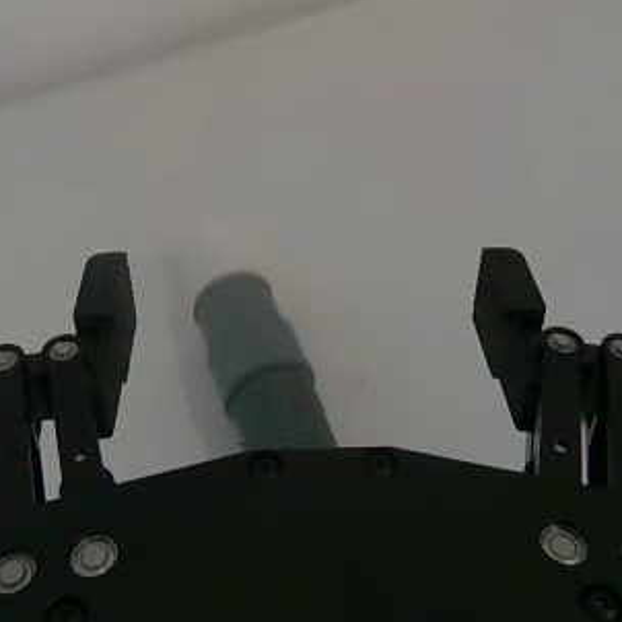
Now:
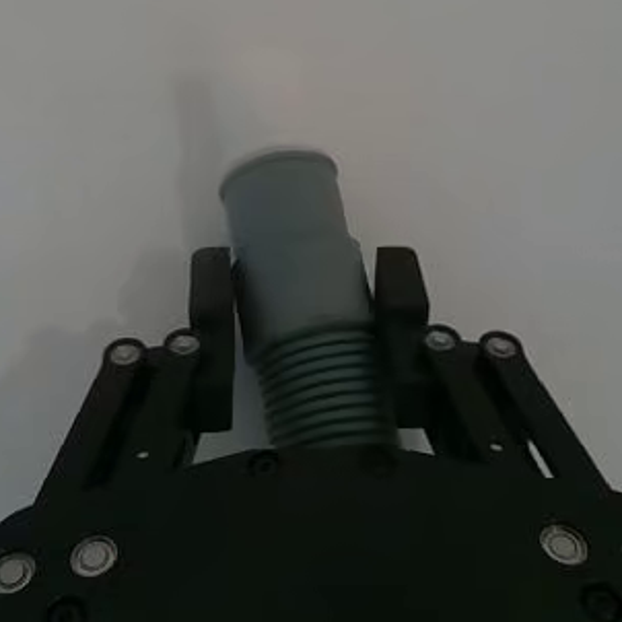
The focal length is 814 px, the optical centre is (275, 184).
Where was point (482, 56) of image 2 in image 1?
[409, 201]
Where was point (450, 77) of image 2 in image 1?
[388, 217]
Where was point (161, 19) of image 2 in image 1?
[187, 208]
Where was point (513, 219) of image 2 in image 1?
[442, 299]
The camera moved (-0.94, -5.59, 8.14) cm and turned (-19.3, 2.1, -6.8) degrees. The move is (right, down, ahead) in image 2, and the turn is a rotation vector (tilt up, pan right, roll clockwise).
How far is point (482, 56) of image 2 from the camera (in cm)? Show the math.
Match in image 1: (409, 201)
Lens distortion: small
Corrected for the turn = (409, 201) rotated by (19.3, -2.1, 6.8) degrees = (398, -66)
Shift in y = -66 - 56 = -122 px
Pixels from centre = -66 - 184 = -250 px
Depth = (focal length * move down - pixels from centre * move ahead) / shift = (814 * (-5.59) - (-250) * 8.14) / (-122) = (-4550.26 - (-2035)) / (-122) = -2515.26 / (-122) = 20.6 cm
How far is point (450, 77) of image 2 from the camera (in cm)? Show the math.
Match in image 1: (388, 217)
Lens distortion: small
Corrected for the turn = (388, 217) rotated by (19.3, -2.1, 6.8) degrees = (374, -51)
Shift in y = -51 - 77 = -128 px
Pixels from centre = -51 - 184 = -235 px
Depth = (focal length * move down - pixels from centre * move ahead) / shift = (814 * (-5.59) - (-235) * 8.14) / (-128) = (-4550.26 - (-1912.9)) / (-128) = -2637.36 / (-128) = 20.6 cm
